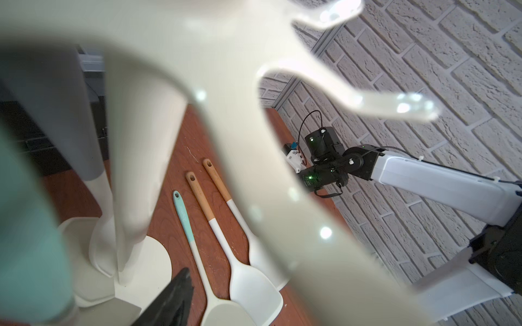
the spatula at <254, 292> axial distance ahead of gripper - 16.9 cm
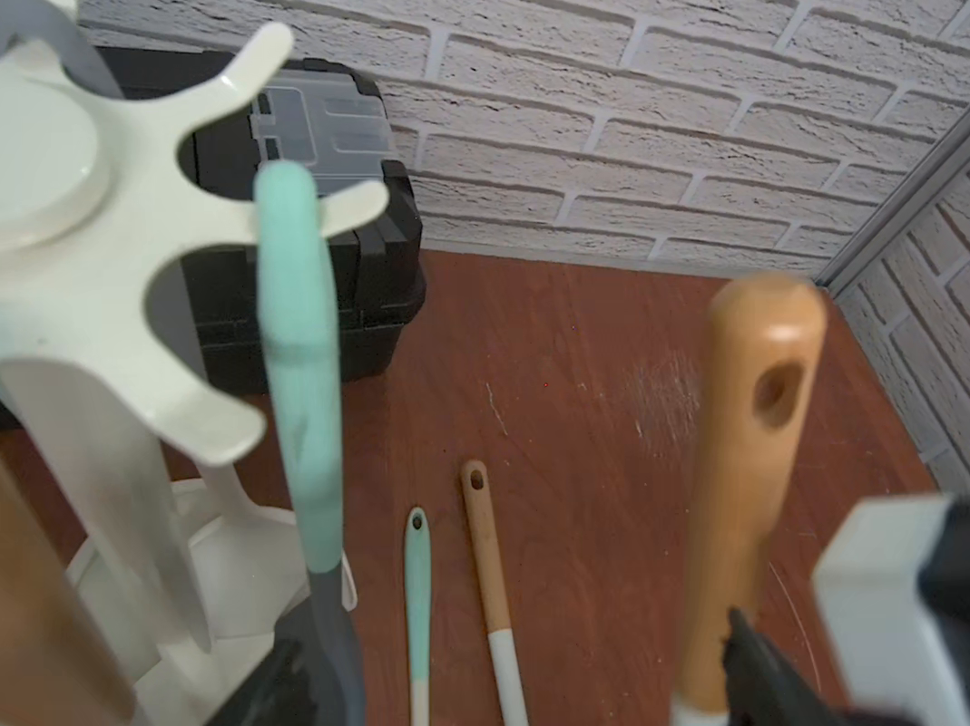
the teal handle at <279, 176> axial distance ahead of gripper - 2.3 cm
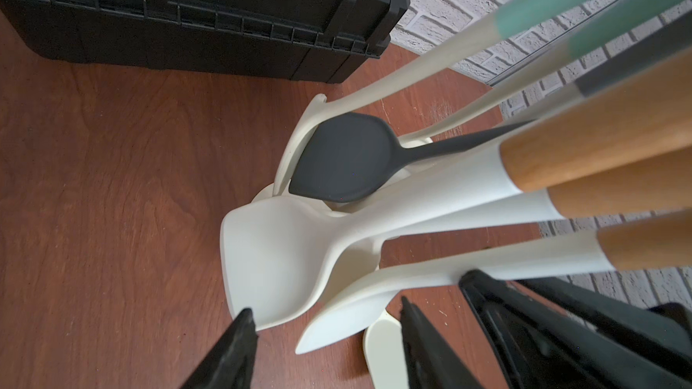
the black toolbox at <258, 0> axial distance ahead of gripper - 24.0 cm
